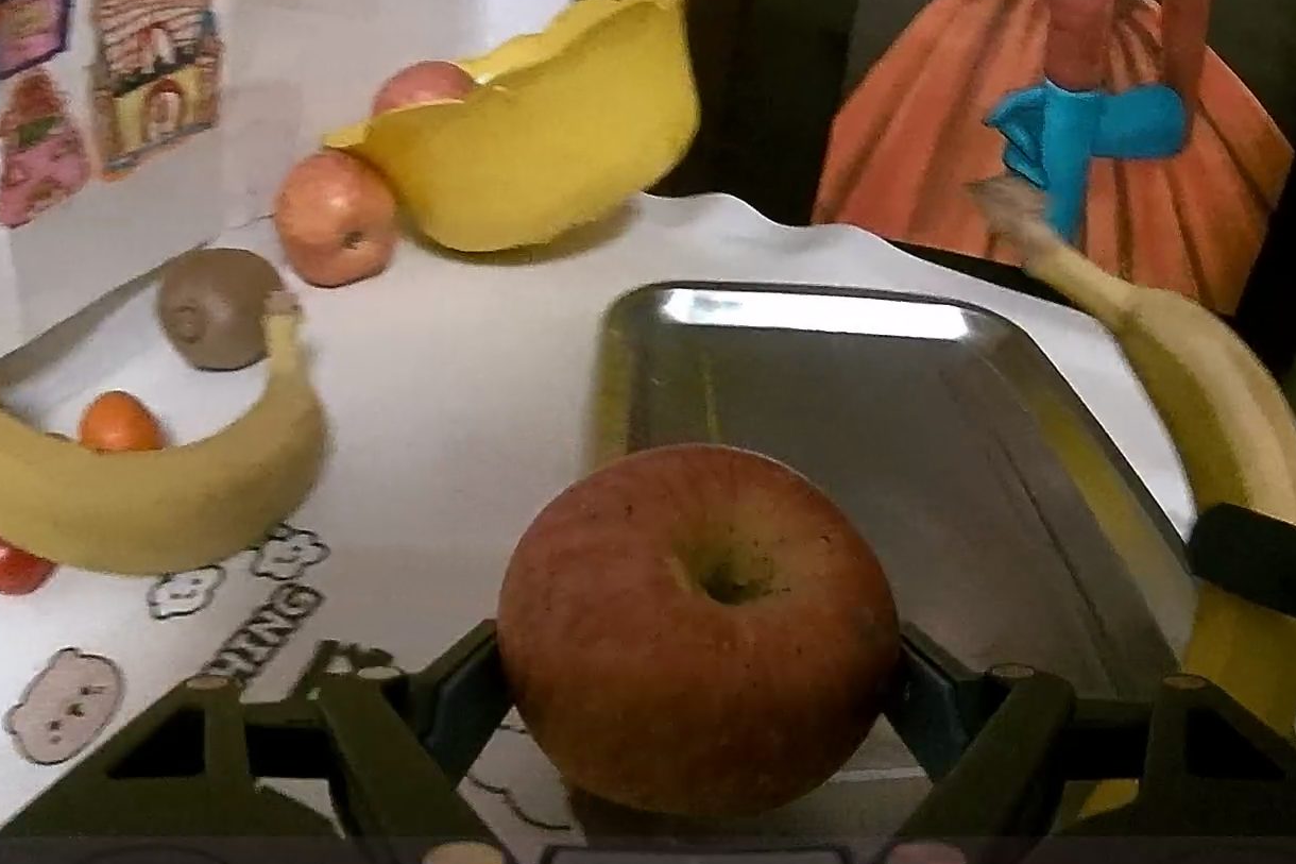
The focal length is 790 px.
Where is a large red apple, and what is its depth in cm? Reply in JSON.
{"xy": [697, 633], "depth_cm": 11.0}
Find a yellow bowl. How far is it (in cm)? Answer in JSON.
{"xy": [579, 115], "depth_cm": 33.2}
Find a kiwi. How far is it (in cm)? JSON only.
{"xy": [212, 292], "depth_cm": 26.8}
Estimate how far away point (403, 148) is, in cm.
33.2
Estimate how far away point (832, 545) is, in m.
0.126
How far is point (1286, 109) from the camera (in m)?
0.694
